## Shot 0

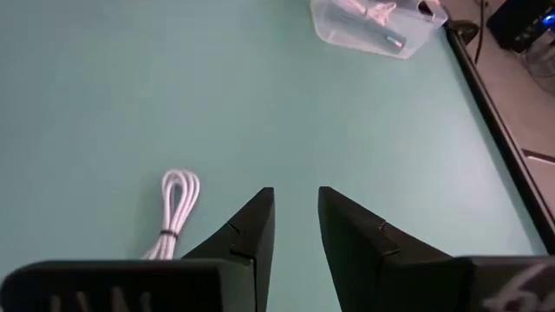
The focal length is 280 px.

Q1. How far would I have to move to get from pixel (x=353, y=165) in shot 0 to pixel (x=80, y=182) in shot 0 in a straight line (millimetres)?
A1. Looks like 270 mm.

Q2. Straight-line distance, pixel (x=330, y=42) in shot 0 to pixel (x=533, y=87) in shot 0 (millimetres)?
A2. Roughly 2986 mm in a straight line.

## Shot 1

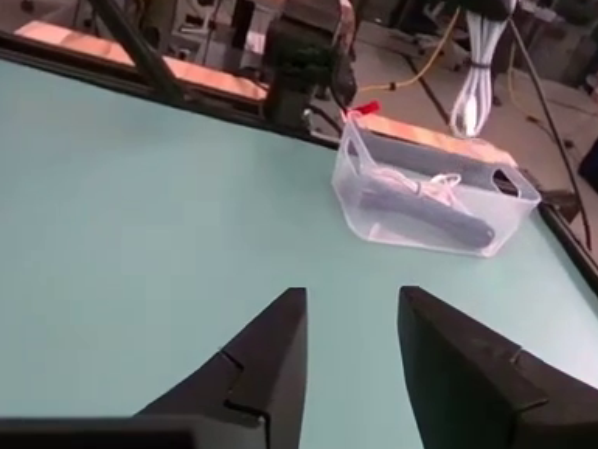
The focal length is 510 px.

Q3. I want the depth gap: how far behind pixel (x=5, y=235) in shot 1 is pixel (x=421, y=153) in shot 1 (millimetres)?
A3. 261 mm, approximately.

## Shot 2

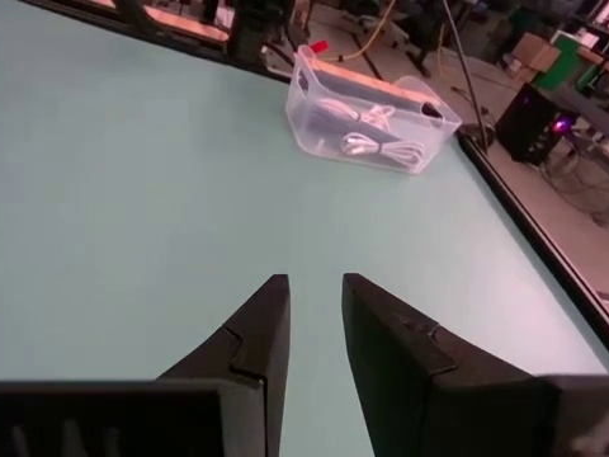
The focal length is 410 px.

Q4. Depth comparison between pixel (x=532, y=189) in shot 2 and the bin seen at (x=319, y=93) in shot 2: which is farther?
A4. Pixel (x=532, y=189) in shot 2, it's more distant.

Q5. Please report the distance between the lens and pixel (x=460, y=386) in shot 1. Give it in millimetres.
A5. That's 75 mm.

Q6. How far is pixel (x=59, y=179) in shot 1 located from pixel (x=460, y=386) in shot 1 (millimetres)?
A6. They're about 441 mm apart.

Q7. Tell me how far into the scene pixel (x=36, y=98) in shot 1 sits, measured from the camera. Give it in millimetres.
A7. That's 544 mm.

